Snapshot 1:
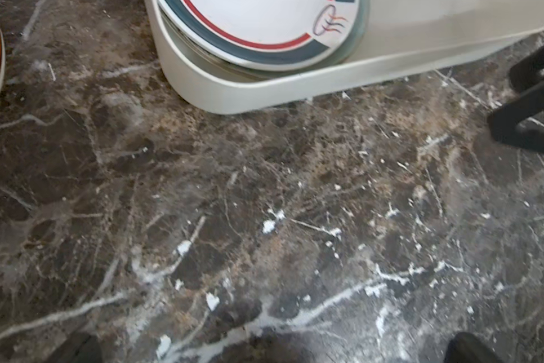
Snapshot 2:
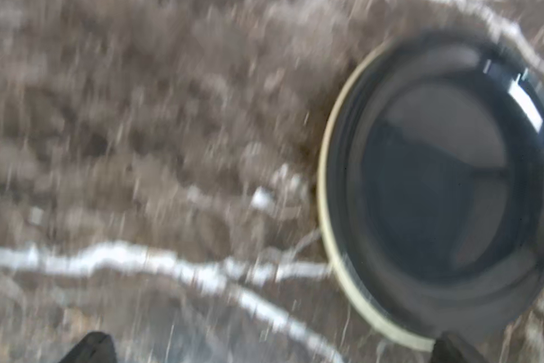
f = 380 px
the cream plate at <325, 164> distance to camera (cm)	17
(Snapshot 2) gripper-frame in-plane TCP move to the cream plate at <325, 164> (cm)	3 right and 0 up
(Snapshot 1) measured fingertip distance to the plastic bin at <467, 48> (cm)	28
